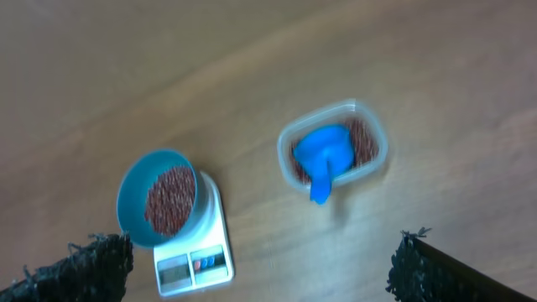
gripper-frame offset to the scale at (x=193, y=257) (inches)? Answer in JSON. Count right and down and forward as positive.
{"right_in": -5.3, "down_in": 12.2, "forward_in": 11.5}
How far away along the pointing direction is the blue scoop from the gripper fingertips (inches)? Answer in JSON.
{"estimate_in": 11.8}
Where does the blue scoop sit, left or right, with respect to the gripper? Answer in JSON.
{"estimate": "right"}
